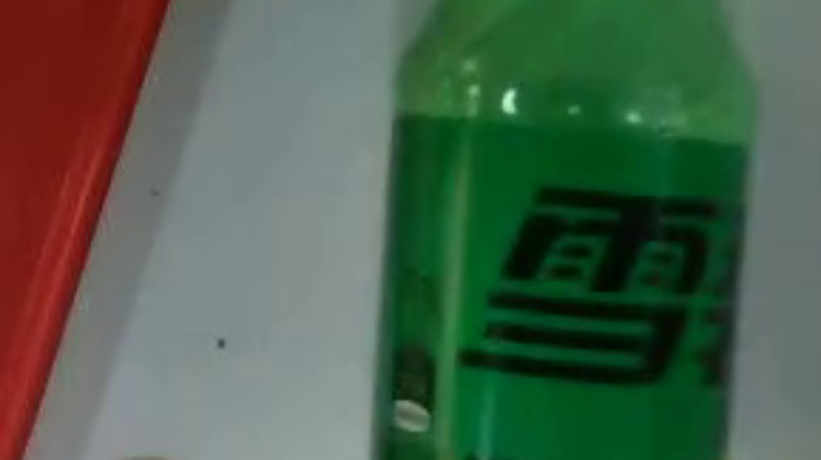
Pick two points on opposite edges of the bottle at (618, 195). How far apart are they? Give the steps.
Actual size: about 5.6 cm
Edges: (393, 177), (742, 206)
Size in pixels = sqrt((742 - 393)^2 + (206 - 177)^2) = 350 px
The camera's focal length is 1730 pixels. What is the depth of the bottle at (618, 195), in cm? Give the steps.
Distance = focal length * actual size / size in pixels = 1730 * 5.6 / 350 = 27.7 cm
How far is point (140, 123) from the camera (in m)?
0.326
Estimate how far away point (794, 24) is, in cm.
31.1
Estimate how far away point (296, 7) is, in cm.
32.3
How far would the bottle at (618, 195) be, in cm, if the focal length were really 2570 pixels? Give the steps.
Distance = focal length * actual size / size in pixels = 2570 * 5.6 / 350 = 41.1 cm
